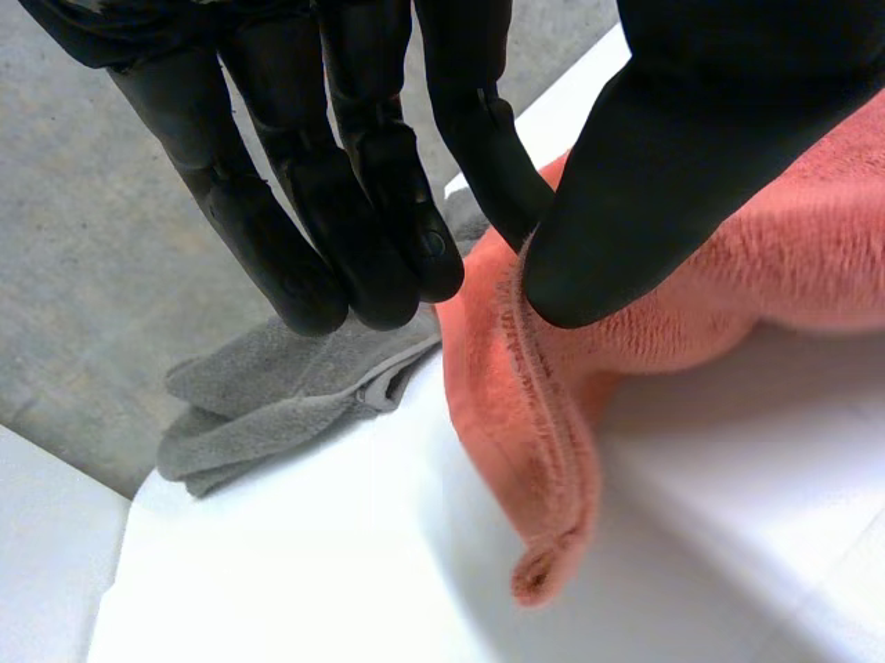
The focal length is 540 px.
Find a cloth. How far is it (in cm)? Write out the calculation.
Location: (268, 392)
Edges: (265, 323), (317, 437)
Size in pixels = √((317 − 265)² + (437 − 323)²) = 125 px
Real size ≈ 9.2 cm
Distance = focal length × real size / size in pixels = 540 × 9.2 / 125 = 39.7 cm
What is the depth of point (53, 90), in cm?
48.0
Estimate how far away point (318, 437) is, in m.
0.39
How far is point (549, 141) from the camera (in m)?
0.52
